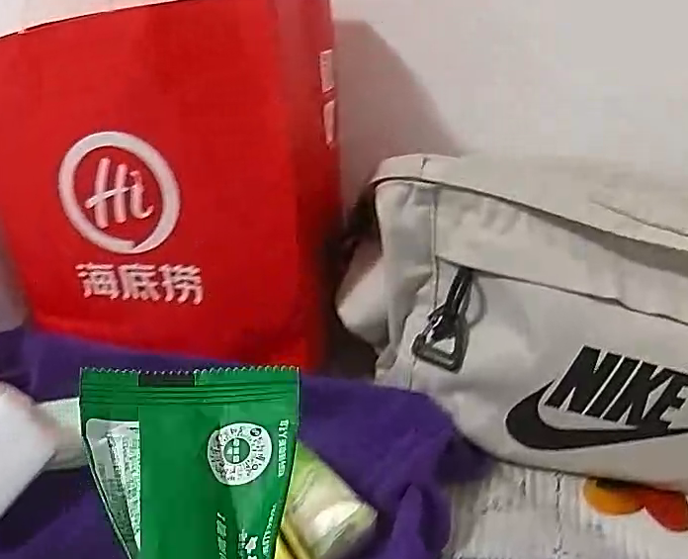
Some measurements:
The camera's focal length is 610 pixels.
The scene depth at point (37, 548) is 29.3cm.
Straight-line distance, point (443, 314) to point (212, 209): 15.1cm.
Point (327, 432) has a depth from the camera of 37.5cm.
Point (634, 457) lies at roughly 34.3cm from the camera.
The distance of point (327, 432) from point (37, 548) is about 19.3cm.
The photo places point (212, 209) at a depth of 36.2cm.
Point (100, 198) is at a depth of 37.1cm.
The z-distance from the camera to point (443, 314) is 36.8cm.
